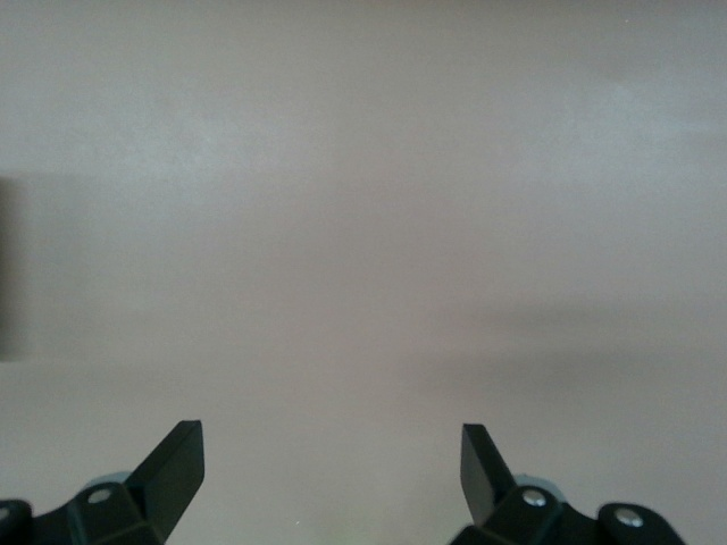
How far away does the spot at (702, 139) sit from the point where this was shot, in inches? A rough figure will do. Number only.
22

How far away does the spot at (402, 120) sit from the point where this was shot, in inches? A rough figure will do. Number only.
22

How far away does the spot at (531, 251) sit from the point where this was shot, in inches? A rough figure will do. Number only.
23

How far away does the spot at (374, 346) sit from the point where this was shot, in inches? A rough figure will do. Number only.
24

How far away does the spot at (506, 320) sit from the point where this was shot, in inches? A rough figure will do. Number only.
24

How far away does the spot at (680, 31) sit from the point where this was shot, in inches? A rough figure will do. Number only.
21

